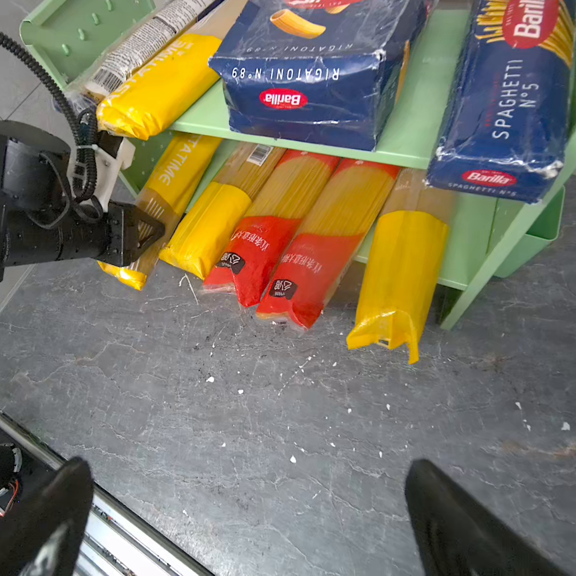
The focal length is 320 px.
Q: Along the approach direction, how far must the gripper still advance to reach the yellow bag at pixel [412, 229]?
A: Roughly 28.5 cm ahead of the tips.
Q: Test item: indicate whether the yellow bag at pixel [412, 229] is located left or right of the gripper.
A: Should be right.
